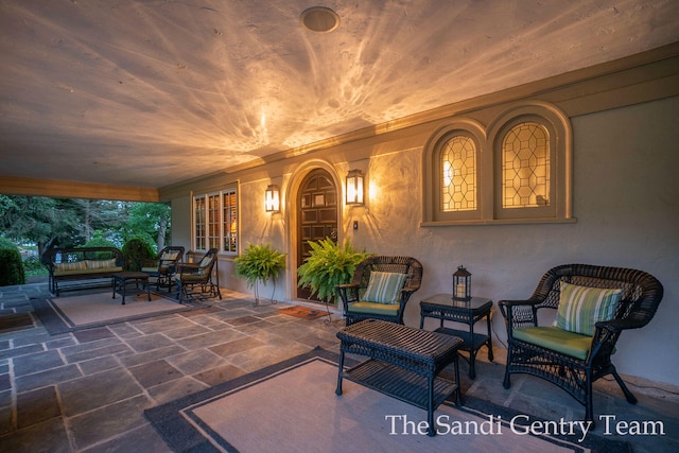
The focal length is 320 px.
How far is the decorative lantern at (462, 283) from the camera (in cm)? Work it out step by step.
Edge pixels: (462, 265), (461, 300)
Actual size: about 35.7 cm
Apparent size = sqrt((462 - 461)^2 + (300 - 265)^2) = 35 px
Depth = focal length * actual size / apparent size = 320 * 35.7 / 35 = 326.4 cm
